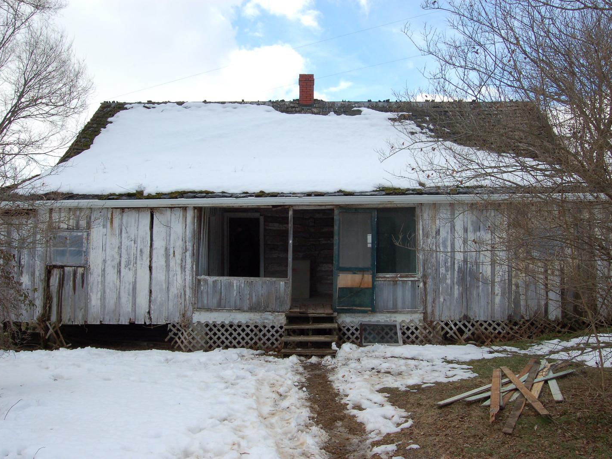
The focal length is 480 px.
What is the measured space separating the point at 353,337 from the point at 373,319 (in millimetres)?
582

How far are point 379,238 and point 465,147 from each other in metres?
4.10

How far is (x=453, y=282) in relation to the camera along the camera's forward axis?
10.1 metres

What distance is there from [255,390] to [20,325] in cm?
664

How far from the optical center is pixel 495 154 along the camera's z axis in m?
5.96

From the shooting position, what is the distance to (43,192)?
32.2ft

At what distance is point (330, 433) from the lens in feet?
18.5

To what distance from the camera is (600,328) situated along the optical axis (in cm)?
608

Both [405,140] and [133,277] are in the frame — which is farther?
[405,140]

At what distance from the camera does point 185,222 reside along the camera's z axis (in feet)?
33.8

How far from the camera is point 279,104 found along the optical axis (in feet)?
49.5

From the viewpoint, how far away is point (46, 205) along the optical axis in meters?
9.06

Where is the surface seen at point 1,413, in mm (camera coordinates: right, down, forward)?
(-3737, 2253, 5919)

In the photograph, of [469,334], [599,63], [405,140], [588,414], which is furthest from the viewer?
[405,140]

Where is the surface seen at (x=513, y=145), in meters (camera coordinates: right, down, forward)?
(2.19, -0.89, 5.09)

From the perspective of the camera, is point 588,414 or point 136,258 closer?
point 588,414

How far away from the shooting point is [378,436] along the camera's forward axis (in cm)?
542

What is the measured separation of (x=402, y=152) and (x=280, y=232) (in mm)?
4315

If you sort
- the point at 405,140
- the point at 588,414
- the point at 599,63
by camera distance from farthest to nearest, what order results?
the point at 405,140 → the point at 588,414 → the point at 599,63

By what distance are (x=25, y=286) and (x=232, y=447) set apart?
7635 mm

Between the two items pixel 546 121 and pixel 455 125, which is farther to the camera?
pixel 455 125

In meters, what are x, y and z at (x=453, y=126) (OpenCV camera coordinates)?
(1.82, -1.27, 5.94)

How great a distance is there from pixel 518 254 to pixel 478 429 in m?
1.95
